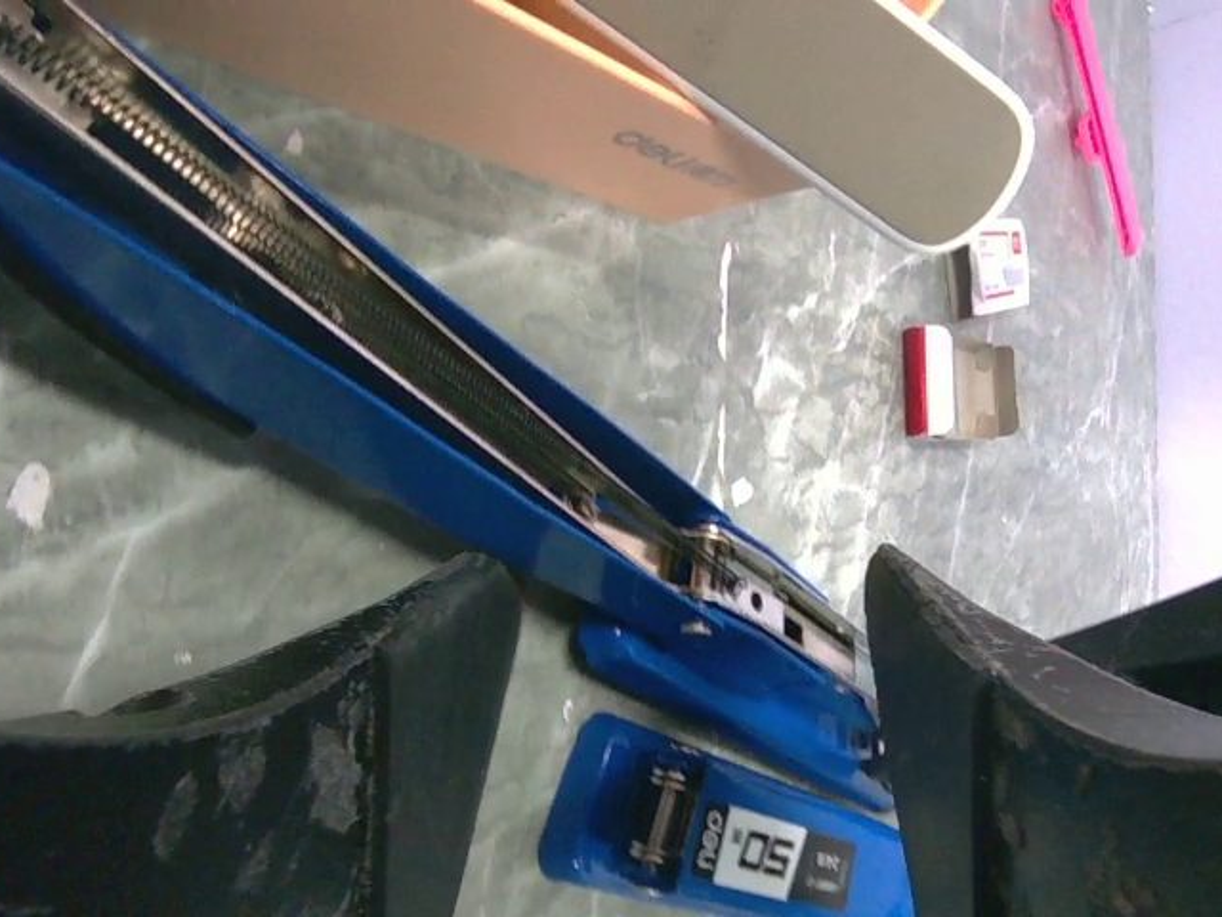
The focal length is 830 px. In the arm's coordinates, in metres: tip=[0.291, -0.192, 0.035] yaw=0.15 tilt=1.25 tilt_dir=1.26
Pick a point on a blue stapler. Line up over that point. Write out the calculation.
Blue stapler: pixel (102, 182)
Spot straight below the gripper: (687, 560)
Error right in the image ≈ -0.091 m
Error up in the image ≈ 0.037 m
Image right, in the arm's axes = (cos(yaw), sin(yaw)) = (cos(0.15), sin(0.15)) = (0.989, 0.149)
Image up, in the arm's axes = (-sin(yaw), cos(yaw)) = (-0.149, 0.989)
Move = error right · image right + error up · image up = -0.091 · (0.989, 0.149) + 0.037 · (-0.149, 0.989) = (-0.096, 0.023) m
Goal = tip + move = (0.291, -0.192) + (-0.096, 0.023) = (0.195, -0.169) m
Length of the move = √((-0.096)² + 0.023²) = 0.099 m
Lined up to begin with (within 0.02 m)? 0.099 ≥ 0.02, so no
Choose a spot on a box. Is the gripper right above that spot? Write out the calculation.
Box: pixel (484, 75)
Spot straight below the gripper: (687, 560)
Error right in the image ≈ -0.048 m
Error up in the image ≈ 0.069 m
Image right, in the arm's axes = (cos(yaw), sin(yaw)) = (cos(0.15), sin(0.15)) = (0.989, 0.149)
Image up, in the arm's axes = (-sin(yaw), cos(yaw)) = (-0.149, 0.989)
Move = error right · image right + error up · image up = -0.048 · (0.989, 0.149) + 0.069 · (-0.149, 0.989) = (-0.058, 0.061) m
Goal = tip + move = (0.291, -0.192) + (-0.058, 0.061) = (0.233, -0.131) m
Length of the move = √((-0.058)² + 0.061²) = 0.084 m
Lined up (within 0.02 m)? 0.084 ≥ 0.02, so no
